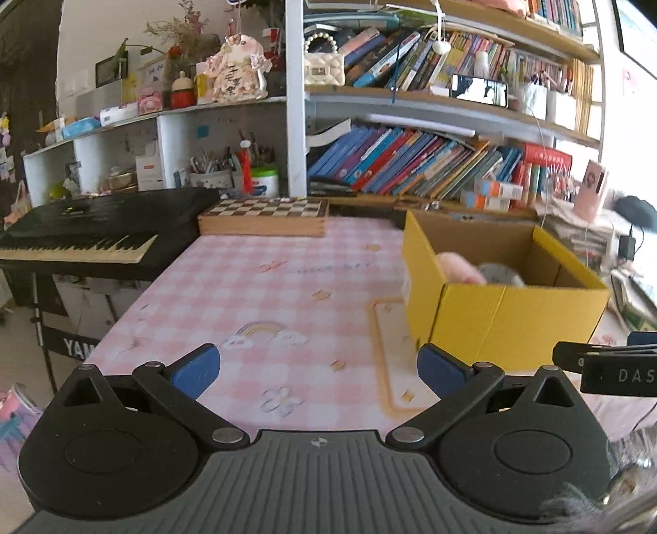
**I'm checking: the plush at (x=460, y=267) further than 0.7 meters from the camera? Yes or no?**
no

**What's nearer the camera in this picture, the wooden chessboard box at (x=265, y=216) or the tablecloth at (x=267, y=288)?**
the tablecloth

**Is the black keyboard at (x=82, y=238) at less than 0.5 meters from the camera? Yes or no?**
no

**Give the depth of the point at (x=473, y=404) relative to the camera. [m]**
about 0.07 meters

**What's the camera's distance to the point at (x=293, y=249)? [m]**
about 0.59 meters

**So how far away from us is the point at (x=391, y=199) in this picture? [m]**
about 0.78 meters

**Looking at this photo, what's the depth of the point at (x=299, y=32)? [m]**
about 0.55 meters

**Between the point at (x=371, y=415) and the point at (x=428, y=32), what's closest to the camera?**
the point at (x=371, y=415)

